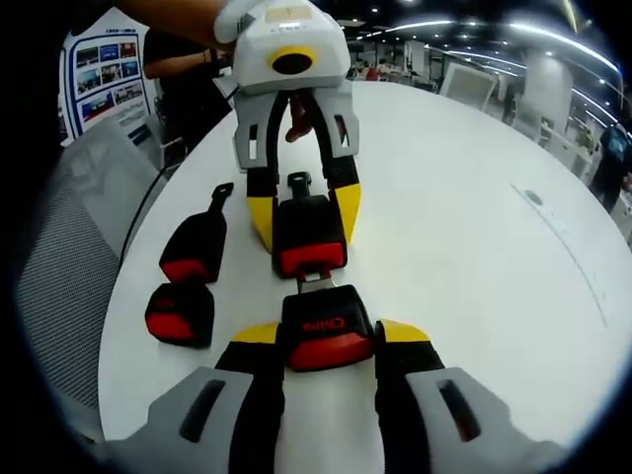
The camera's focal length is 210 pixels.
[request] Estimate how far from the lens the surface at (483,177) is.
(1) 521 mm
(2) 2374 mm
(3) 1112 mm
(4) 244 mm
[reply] (4) 244 mm
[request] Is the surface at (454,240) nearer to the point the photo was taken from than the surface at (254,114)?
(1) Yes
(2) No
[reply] (2) No
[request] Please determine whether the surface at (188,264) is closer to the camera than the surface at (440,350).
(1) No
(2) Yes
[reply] (1) No
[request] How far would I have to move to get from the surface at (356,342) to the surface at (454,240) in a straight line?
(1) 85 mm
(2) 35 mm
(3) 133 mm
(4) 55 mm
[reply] (3) 133 mm
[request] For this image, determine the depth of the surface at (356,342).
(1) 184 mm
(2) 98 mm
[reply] (2) 98 mm
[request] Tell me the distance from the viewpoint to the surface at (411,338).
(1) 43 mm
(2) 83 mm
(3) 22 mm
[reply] (2) 83 mm
